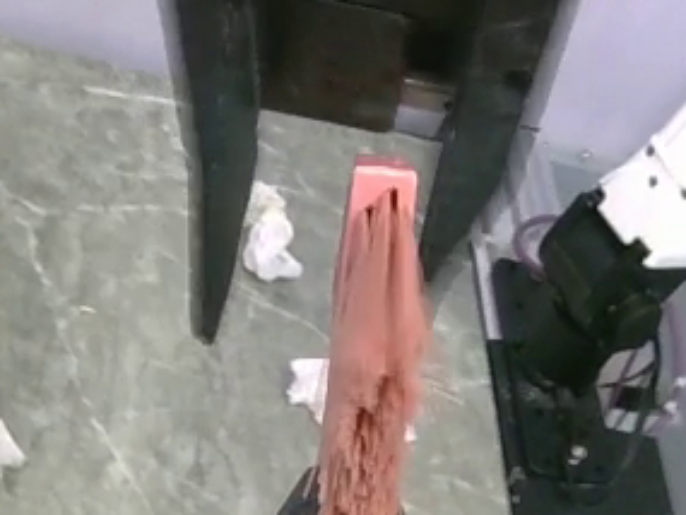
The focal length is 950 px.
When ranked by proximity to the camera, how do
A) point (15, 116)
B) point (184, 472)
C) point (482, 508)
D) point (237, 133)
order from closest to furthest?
point (237, 133) → point (184, 472) → point (482, 508) → point (15, 116)

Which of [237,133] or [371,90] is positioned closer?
[237,133]

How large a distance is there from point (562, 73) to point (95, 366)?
50.2 cm

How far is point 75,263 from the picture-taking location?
63.0cm

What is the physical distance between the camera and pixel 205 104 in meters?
0.231

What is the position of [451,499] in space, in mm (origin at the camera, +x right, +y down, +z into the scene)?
(69, 154, 584)

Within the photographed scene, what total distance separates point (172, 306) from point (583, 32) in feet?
1.443

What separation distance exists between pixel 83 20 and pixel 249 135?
0.612m

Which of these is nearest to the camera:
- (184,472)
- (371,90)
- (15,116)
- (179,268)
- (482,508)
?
(371,90)

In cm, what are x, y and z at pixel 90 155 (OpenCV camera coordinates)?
(-18.2, -7.2, 70.5)

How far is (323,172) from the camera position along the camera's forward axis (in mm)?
771

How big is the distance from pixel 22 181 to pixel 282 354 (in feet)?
0.709

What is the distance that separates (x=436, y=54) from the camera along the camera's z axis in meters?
0.250

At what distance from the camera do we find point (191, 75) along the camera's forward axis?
0.230 meters

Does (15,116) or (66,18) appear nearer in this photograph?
(15,116)

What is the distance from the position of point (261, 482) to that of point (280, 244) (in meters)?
0.194

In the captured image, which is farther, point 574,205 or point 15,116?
point 15,116

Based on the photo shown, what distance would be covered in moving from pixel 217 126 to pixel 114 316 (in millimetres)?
399

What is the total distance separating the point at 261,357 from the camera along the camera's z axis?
2.035 ft

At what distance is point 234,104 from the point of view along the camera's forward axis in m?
0.237

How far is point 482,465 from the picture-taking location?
610mm

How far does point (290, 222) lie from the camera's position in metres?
0.700

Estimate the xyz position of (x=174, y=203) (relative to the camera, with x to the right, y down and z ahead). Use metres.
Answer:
(-0.120, -0.037, 0.696)
